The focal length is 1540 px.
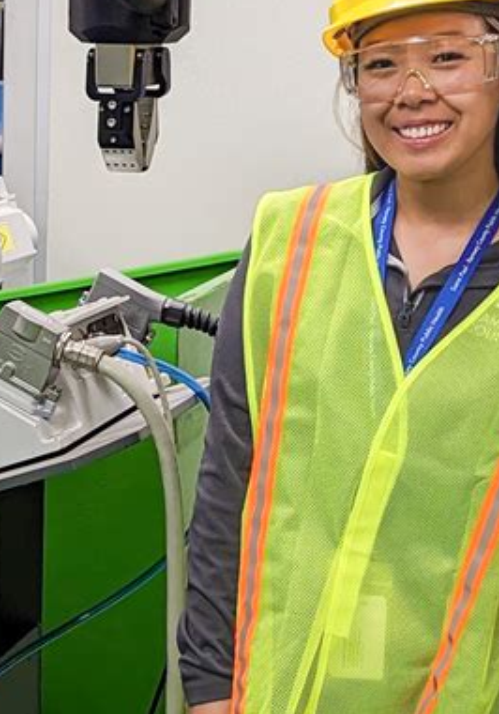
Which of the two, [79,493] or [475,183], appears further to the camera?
[79,493]

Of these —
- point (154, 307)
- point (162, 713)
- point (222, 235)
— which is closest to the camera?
point (154, 307)

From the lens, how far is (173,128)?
3.15 m

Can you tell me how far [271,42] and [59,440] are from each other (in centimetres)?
160

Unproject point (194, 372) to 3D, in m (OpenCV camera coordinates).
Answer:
(-0.09, 0.03, 2.43)

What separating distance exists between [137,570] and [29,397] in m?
0.69

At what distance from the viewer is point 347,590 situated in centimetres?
157

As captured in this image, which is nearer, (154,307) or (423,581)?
(423,581)

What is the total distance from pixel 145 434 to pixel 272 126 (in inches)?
55.6

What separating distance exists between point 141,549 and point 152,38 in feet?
2.84

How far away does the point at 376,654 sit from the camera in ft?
5.16

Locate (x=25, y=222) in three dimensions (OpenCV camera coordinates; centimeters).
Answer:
(-36, -22, 250)

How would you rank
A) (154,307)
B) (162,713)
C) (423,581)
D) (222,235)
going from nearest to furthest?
(423,581)
(154,307)
(162,713)
(222,235)

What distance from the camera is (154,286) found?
99.7 inches

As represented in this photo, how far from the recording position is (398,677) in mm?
1574

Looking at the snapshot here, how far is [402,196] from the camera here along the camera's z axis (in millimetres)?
1663

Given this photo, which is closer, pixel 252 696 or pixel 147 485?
pixel 252 696

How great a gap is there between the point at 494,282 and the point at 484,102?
184 mm

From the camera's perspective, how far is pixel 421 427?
156 centimetres

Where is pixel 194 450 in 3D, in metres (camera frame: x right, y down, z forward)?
(-0.09, 0.15, 2.42)

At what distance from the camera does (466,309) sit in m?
1.59

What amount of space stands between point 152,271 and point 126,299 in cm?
47

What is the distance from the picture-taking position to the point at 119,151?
1811mm
